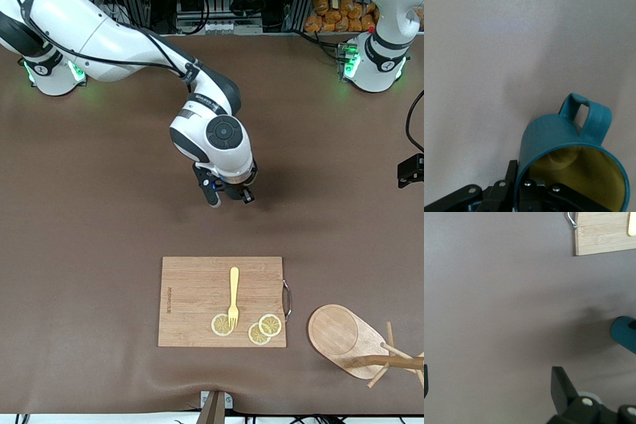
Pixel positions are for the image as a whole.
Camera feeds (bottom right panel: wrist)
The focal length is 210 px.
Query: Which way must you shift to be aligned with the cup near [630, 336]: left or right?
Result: right
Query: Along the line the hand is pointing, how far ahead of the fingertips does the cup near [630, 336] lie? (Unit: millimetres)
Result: 307
